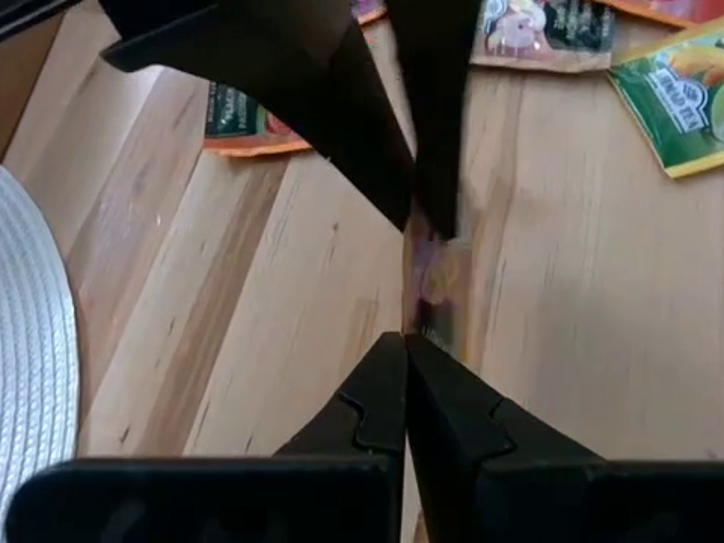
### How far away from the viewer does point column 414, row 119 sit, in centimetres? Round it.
Roughly 10 centimetres from the viewpoint.

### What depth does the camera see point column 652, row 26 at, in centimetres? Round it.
Its depth is about 21 centimetres.

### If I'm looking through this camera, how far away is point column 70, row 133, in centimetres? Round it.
Depth: 25 centimetres.

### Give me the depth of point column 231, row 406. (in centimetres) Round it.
It's 18 centimetres away.

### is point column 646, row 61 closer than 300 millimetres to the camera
yes

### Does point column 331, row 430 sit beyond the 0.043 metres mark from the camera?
yes

